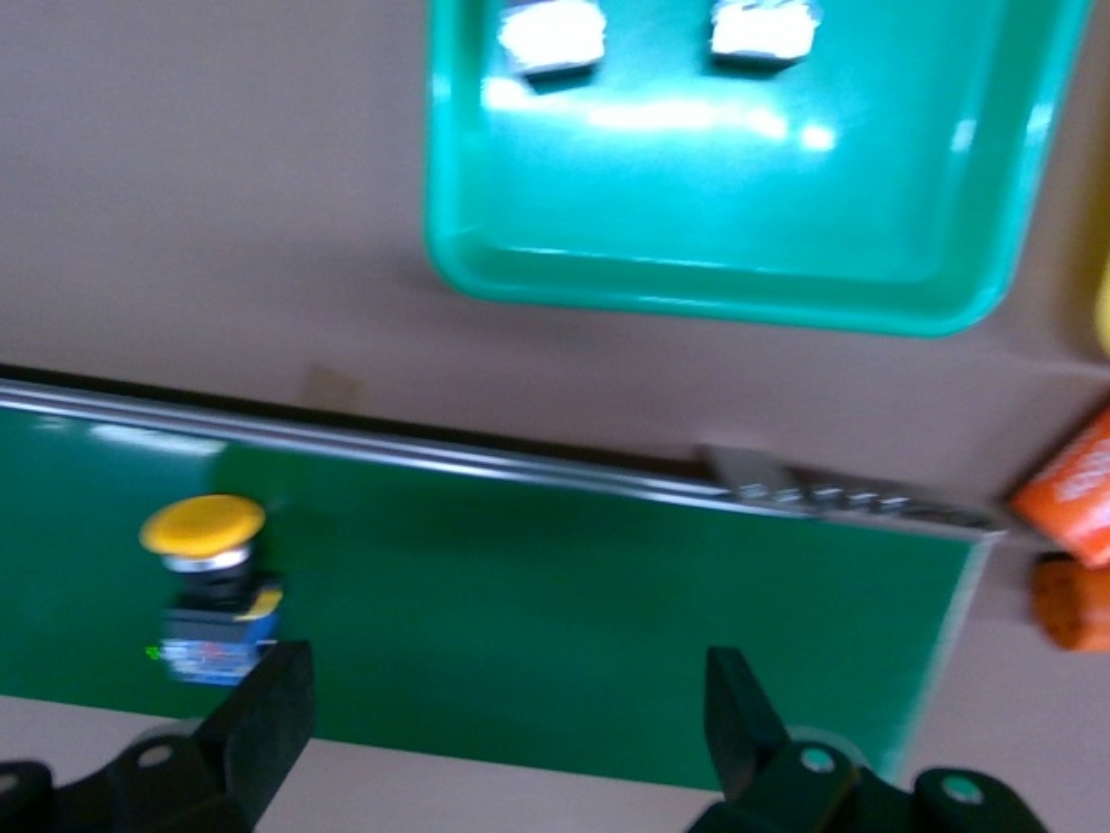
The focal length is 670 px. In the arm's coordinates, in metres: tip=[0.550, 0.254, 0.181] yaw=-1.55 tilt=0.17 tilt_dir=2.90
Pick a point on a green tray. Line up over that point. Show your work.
Green tray: pixel (850, 190)
Spot straight below the gripper: (542, 484)
Error right in the image: about 0.137 m
Error up in the image: about 0.116 m
Image right, in the arm's axes = (cos(yaw), sin(yaw)) = (cos(-1.55), sin(-1.55)) = (0.021, -1.000)
Image up, in the arm's axes = (-sin(yaw), cos(yaw)) = (1.000, 0.021)
Move = error right * image right + error up * image up = 0.137 * (0.021, -1.000) + 0.116 * (1.000, 0.021) = (0.119, -0.135) m
New position = tip + move = (0.550, 0.254) + (0.119, -0.135) = (0.669, 0.119) m
Length of the move = sqrt(0.119^2 + (-0.135)^2) = 0.180 m
Already lined up (within 0.02 m)? 0.180 >= 0.02, so no
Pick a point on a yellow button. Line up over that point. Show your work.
Yellow button: pixel (198, 528)
Spot straight below the gripper: (542, 484)
Error right in the image: about -0.137 m
Error up in the image: about -0.012 m
Image right, in the arm's axes = (cos(yaw), sin(yaw)) = (cos(-1.55), sin(-1.55)) = (0.021, -1.000)
Image up, in the arm's axes = (-sin(yaw), cos(yaw)) = (1.000, 0.021)
Move = error right * image right + error up * image up = -0.137 * (0.021, -1.000) + (-0.012) * (1.000, 0.021) = (-0.015, 0.137) m
New position = tip + move = (0.550, 0.254) + (-0.015, 0.137) = (0.535, 0.391) m
Length of the move = sqrt((-0.015)^2 + 0.137^2) = 0.138 m
Already lined up (within 0.02 m)? 0.138 >= 0.02, so no
